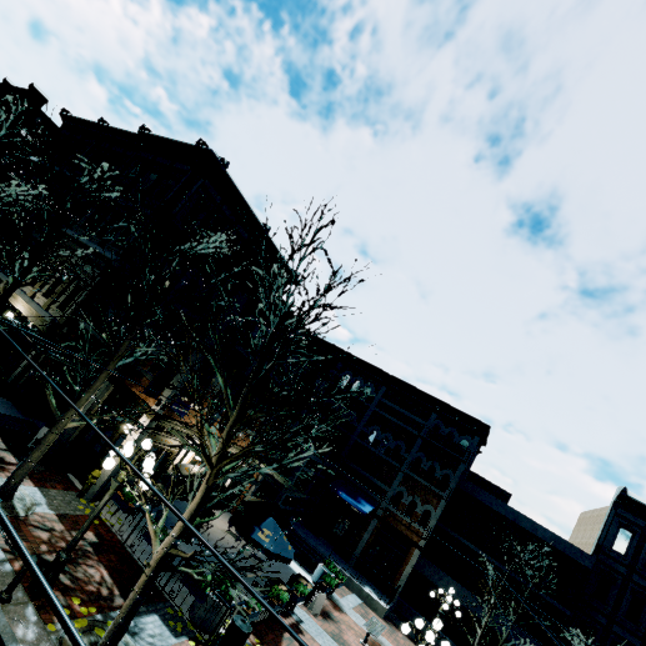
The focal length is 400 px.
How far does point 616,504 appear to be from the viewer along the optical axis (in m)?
24.9

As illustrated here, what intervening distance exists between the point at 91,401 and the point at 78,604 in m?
7.94

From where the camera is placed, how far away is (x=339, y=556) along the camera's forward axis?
23.4 metres

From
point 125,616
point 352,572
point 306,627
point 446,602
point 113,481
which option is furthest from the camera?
point 352,572

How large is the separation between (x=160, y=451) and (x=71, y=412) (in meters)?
4.90

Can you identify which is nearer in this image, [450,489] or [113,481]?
[113,481]

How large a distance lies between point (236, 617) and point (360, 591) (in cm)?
1425

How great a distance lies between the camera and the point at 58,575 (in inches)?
338

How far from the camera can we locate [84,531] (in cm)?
876

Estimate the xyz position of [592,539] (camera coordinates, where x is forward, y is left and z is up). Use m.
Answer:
(29.23, -19.66, -15.82)

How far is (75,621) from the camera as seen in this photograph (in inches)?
329

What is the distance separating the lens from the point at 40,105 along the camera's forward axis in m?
30.2

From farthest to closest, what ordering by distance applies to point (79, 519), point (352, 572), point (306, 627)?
point (352, 572) > point (306, 627) > point (79, 519)

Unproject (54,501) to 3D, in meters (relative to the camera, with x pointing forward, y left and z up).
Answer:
(11.99, 8.09, -5.41)

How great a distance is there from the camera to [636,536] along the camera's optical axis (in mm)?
24089

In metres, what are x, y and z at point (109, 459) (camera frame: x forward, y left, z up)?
(8.62, 4.62, -2.96)

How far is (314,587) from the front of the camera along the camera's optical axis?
16632 millimetres

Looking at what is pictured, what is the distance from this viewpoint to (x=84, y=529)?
28.7ft

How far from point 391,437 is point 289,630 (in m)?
26.6

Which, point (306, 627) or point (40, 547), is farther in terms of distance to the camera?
point (306, 627)

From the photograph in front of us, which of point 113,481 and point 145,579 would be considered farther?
point 113,481

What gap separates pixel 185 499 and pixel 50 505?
7.65 metres

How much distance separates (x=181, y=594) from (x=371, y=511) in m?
16.3
